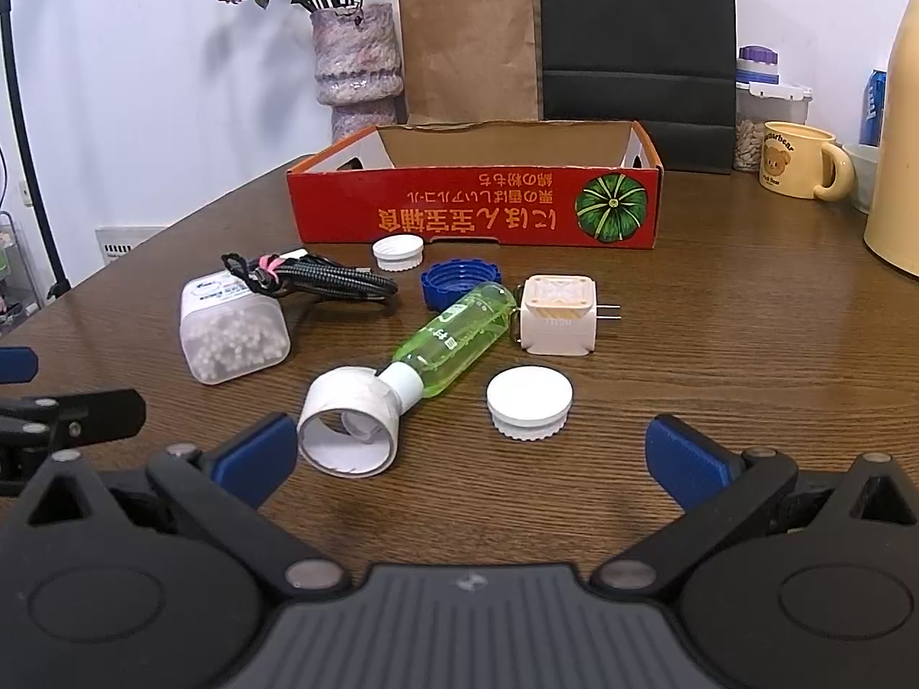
The white cap at pixel <529, 400> is the target; the vertical direction the blue cap at pixel <450, 280> needs to travel in the image is down.
the blue cap at pixel <450, 280> is the destination; in depth from the camera, the white cap at pixel <529, 400> goes farther
